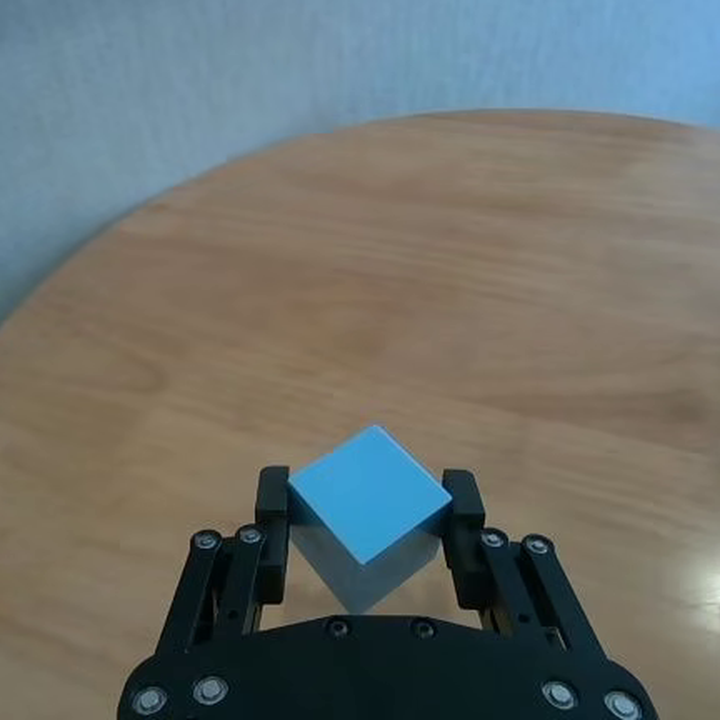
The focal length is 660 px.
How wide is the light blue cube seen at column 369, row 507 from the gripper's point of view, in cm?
3.9 cm, roughly.

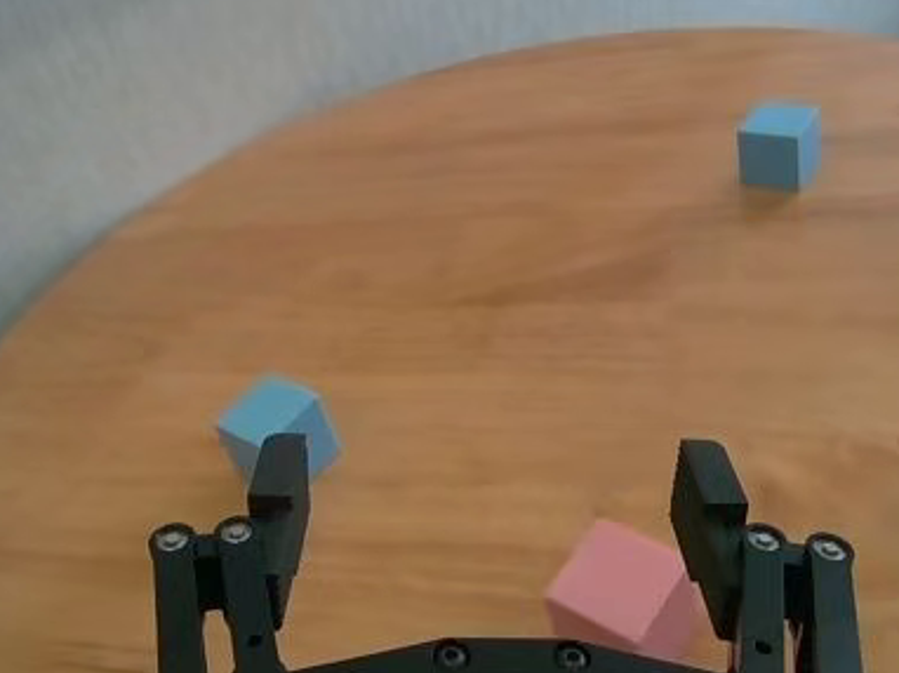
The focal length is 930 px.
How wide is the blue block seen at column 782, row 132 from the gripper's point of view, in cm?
3.6 cm, roughly.

